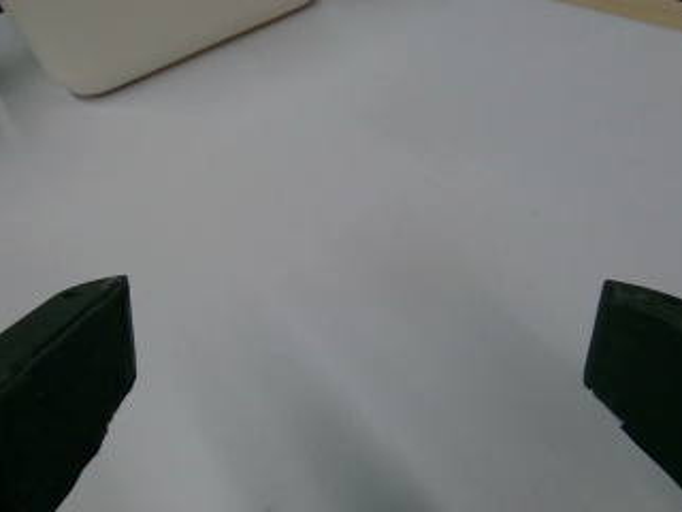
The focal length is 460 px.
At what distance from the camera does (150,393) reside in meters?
0.18

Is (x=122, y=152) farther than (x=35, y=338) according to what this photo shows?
Yes

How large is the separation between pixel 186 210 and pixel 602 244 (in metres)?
0.20

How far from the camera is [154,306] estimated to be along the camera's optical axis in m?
0.21

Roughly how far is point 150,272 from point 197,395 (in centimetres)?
7.5

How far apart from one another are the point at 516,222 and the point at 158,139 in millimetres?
224

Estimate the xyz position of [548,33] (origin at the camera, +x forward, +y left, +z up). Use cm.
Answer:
(34.0, -14.9, 16.0)

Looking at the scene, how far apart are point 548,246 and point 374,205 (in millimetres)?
82

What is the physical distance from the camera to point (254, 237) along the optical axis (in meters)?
0.23

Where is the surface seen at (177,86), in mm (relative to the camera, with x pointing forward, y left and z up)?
(342, 123, 128)

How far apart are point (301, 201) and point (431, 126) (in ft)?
0.31

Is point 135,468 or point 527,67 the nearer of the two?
point 135,468

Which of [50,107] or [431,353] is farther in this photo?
[50,107]

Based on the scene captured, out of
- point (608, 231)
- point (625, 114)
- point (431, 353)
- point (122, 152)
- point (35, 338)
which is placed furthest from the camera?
point (122, 152)

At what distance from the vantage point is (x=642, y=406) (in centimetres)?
8.0

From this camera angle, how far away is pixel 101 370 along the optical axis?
7.4 centimetres

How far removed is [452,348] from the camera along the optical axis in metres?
0.18

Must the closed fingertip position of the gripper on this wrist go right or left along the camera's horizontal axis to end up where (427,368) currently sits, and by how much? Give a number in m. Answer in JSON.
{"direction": "right", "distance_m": 0.030}

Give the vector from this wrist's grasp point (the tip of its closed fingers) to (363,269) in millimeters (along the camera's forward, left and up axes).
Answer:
(98, -8, 0)

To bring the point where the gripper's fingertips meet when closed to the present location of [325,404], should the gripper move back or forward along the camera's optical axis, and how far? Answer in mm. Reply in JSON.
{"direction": "forward", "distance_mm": 59}

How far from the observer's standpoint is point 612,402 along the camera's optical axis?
8.7 cm

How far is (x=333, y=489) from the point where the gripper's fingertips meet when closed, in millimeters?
81

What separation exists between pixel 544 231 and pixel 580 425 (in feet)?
0.29

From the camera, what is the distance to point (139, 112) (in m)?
0.32

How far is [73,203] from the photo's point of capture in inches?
10.42

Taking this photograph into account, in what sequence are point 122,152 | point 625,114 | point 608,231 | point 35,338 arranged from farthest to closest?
point 122,152, point 625,114, point 608,231, point 35,338

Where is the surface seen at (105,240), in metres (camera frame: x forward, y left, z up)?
(0.241, 0.127, 0.009)
